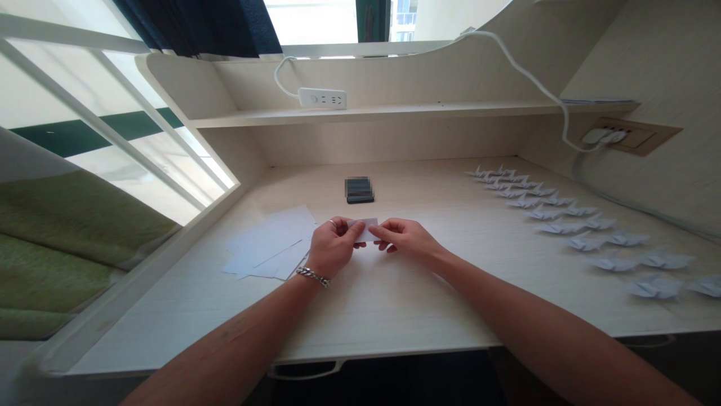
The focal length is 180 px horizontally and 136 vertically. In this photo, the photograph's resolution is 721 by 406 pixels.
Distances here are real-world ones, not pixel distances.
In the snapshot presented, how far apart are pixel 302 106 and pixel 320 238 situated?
1.453ft

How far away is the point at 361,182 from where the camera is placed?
1.788 ft

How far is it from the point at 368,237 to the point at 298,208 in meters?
0.24

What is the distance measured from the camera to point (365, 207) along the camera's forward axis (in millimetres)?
450

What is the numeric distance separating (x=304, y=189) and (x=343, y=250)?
0.36m

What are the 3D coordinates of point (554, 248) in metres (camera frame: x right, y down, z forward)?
(0.351, 0.111, 0.335)

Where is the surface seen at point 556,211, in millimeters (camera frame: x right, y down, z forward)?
(419, 22, 394)

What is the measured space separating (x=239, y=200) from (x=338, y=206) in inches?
11.14

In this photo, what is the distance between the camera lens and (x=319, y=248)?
0.25 meters

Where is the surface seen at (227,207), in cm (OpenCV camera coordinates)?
(-34.9, 1.3, 44.2)

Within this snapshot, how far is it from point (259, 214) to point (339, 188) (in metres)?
0.22

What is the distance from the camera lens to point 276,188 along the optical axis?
538 millimetres

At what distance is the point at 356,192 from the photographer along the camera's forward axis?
503 millimetres

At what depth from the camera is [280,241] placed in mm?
354

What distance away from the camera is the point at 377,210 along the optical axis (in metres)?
0.44

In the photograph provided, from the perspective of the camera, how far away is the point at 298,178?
0.60 m

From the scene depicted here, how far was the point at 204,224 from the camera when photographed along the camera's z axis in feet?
1.24
